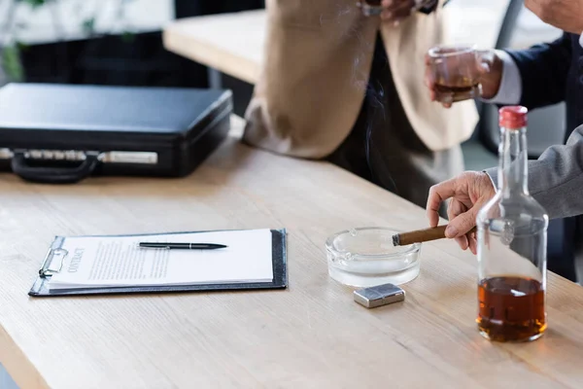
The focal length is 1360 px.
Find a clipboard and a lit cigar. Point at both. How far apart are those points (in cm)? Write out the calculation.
Clipboard: at (61, 254), depth ≈ 176.4 cm
Lit cigar: at (422, 235), depth ≈ 166.8 cm
Gap across the image ≈ 45.8 cm
Depth gap = 176.4 - 166.8 = 9.6 cm
Total distance = √(gap across the image² + depth gap²) = √(45.8² + 9.6²) = 46.8 cm
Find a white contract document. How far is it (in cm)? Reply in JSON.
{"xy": [164, 261], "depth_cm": 173.9}
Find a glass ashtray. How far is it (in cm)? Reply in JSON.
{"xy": [370, 258], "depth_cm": 165.5}
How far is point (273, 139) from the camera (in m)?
2.239
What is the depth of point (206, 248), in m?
1.771
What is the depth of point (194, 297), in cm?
164.6
